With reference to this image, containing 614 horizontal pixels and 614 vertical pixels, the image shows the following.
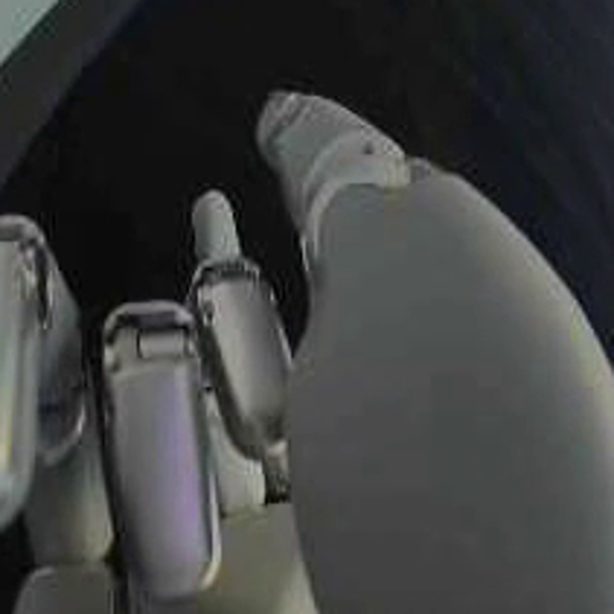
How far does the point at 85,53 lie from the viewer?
0.856ft

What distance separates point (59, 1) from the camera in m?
0.191

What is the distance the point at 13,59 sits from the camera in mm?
185

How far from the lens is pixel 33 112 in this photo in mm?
234

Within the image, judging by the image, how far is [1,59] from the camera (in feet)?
0.547

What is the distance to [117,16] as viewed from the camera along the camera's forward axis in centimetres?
27.4

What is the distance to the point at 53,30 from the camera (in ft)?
0.672
